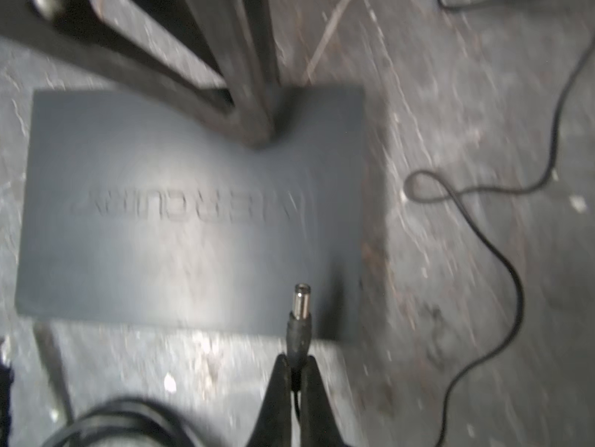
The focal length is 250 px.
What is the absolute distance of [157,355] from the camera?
136mm

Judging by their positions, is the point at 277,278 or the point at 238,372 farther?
the point at 238,372

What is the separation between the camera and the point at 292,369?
0.084 metres

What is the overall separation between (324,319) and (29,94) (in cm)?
21.2

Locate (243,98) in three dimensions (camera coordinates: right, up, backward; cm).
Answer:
(-1.9, 4.1, -8.8)

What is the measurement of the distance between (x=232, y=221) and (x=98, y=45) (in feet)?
0.221

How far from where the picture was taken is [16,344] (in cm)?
14.6

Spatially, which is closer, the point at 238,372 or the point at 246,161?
the point at 246,161

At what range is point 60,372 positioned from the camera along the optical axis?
0.142 meters

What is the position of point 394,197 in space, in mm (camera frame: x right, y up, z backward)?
(48, 12, -125)

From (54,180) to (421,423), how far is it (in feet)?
0.691

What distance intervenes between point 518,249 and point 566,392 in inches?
2.49

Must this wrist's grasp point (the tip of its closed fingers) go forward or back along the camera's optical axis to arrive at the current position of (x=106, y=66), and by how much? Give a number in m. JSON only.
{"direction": "back", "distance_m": 0.018}

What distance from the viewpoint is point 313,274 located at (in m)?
0.104

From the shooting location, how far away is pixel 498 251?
119mm

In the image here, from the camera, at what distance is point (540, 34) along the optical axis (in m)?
0.121

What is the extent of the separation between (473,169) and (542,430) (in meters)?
0.117

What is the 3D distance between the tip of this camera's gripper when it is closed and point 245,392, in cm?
5.4

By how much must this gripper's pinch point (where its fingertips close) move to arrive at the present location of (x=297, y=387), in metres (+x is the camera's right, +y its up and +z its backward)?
(0.001, 0.000, 0.012)

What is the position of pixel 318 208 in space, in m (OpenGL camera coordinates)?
(0.009, 0.006, -0.105)

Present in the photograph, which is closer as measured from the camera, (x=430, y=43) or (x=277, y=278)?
(x=277, y=278)

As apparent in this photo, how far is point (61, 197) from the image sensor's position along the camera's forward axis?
0.123 m

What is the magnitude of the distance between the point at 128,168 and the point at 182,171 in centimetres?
2.8

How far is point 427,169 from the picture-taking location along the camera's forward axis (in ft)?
0.407

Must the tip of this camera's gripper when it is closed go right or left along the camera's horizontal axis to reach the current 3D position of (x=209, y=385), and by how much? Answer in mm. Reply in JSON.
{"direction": "left", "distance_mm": 46}
